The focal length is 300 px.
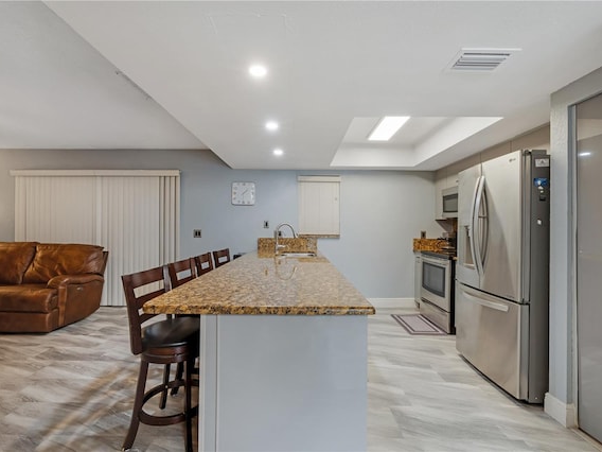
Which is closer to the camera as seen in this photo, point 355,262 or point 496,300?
point 496,300

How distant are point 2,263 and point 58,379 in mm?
2640

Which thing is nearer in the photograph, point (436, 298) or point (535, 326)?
point (535, 326)

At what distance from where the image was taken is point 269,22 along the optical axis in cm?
134

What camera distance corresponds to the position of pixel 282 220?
4772 millimetres

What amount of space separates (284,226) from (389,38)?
3562 mm

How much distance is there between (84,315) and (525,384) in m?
4.81

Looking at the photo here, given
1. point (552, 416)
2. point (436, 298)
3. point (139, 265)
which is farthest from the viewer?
point (139, 265)

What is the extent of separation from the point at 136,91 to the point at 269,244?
2.29 meters

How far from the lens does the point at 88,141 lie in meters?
4.31

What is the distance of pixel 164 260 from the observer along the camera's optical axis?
15.3ft

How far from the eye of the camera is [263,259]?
2.86 metres

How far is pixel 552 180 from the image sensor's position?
81.2 inches

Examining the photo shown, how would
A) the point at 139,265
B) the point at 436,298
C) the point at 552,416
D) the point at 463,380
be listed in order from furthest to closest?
the point at 139,265
the point at 436,298
the point at 463,380
the point at 552,416

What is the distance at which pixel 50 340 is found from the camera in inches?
132

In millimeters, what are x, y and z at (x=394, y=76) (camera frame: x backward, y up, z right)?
(-1810, 897, 565)

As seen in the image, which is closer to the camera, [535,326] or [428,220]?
[535,326]

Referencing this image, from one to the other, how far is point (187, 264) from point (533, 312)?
2533mm

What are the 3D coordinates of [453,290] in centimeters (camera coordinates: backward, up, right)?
(-365, -78, 185)

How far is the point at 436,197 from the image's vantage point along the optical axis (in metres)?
4.82

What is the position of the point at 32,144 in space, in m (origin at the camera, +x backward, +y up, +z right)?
(-4.48, 1.20, -3.98)

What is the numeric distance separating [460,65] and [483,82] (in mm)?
332

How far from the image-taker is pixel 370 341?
10.9 ft
